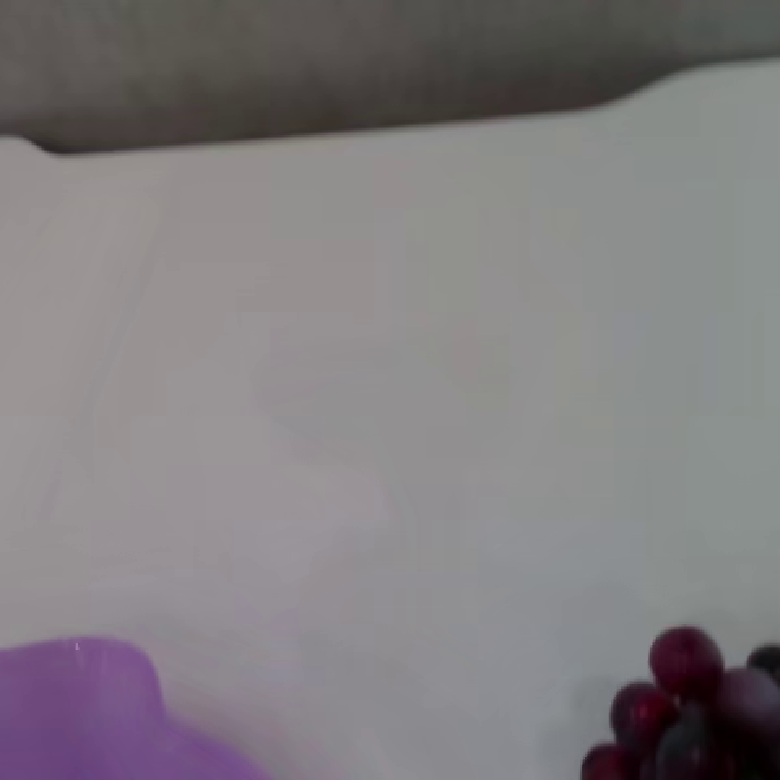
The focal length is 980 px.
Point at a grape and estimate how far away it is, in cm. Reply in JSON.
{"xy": [686, 662], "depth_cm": 25.7}
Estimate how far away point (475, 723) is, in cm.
31.4
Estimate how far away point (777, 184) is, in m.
0.425
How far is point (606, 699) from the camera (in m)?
0.308
